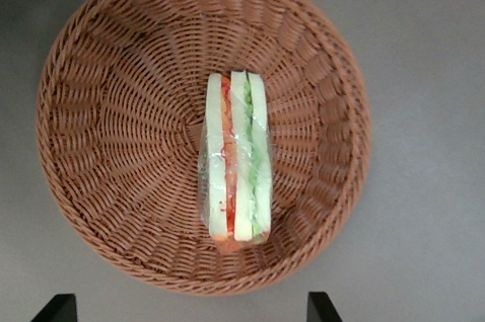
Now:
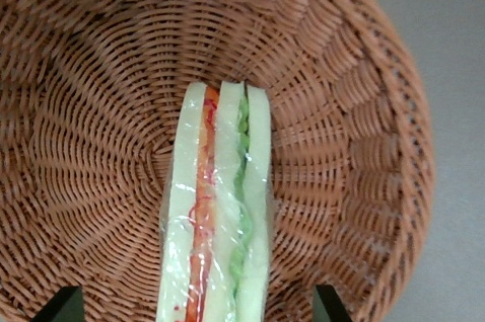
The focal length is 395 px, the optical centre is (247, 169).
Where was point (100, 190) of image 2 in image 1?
[150, 155]
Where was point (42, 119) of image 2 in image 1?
[105, 109]
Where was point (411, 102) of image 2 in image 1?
[351, 74]
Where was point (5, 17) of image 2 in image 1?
[86, 41]
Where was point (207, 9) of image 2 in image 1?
[216, 24]
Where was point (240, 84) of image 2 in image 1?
[243, 72]
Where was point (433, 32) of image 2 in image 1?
[368, 29]
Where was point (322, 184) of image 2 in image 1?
[302, 136]
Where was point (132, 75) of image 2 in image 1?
[168, 72]
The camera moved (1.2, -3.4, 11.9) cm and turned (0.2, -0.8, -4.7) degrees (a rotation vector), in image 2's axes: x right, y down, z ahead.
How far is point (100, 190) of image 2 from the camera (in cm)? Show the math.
Same point in image 1: (150, 155)
Lens distortion: small
Corrected for the turn = (150, 155) rotated by (-0.2, 0.8, 4.7) degrees = (157, 149)
Parallax in x = 157 - 100 = 57 px
Pixels from centre = 157 - 247 = -90 px
Depth = (focal length * move right - pixels from centre * move ahead) / parallax = (395 * 1.2 - (-90) * 11.9) / 57 = (474 - (-1071)) / 57 = 1545 / 57 = 27.1 cm
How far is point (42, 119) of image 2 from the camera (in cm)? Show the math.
Same point in image 1: (105, 109)
Lens distortion: small
Corrected for the turn = (105, 109) rotated by (-0.2, 0.8, 4.7) degrees = (117, 100)
Parallax in x = 117 - 42 = 75 px
Pixels from centre = 117 - 247 = -130 px
Depth = (focal length * move right - pixels from centre * move ahead) / parallax = (395 * 1.2 - (-130) * 11.9) / 75 = (474 - (-1547)) / 75 = 2021 / 75 = 26.9 cm
